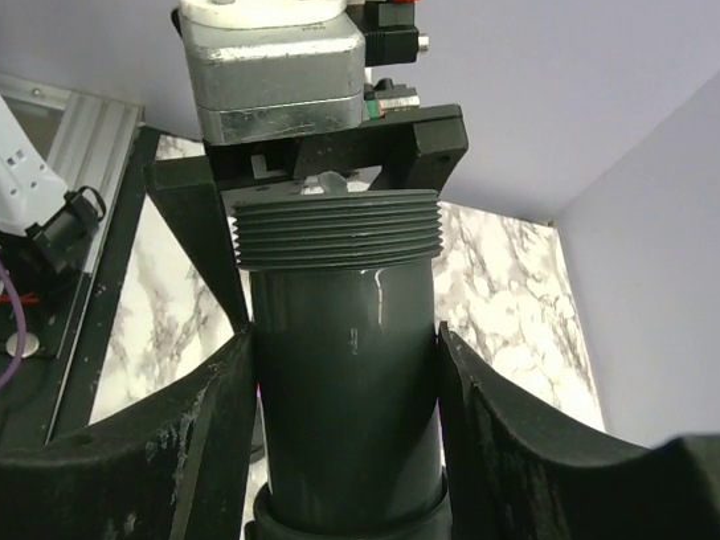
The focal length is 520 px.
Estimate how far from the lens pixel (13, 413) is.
0.535 meters

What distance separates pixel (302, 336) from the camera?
0.121 meters

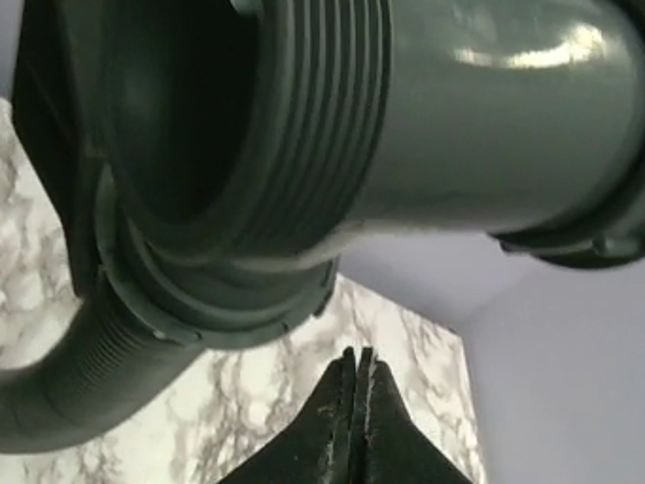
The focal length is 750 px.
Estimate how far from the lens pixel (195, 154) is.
0.129 meters

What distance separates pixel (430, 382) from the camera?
0.972 meters

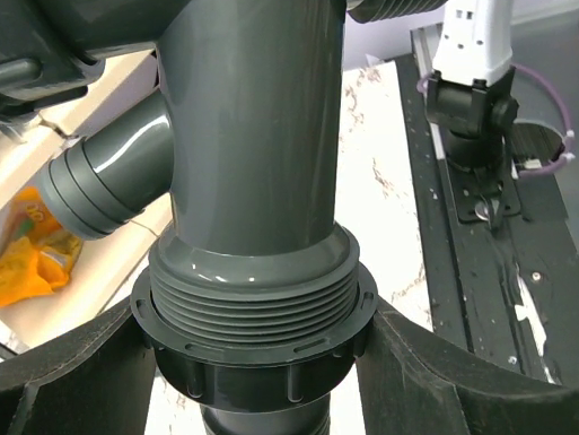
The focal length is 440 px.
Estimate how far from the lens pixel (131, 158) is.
0.104 meters

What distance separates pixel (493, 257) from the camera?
0.504 meters

